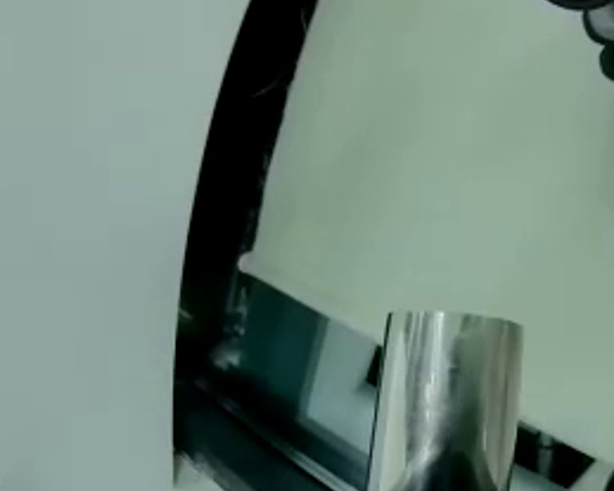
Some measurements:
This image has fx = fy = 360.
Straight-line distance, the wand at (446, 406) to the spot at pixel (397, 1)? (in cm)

28.5 cm

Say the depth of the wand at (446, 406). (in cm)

6.4 cm

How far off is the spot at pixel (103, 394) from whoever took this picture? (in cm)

32.6 cm

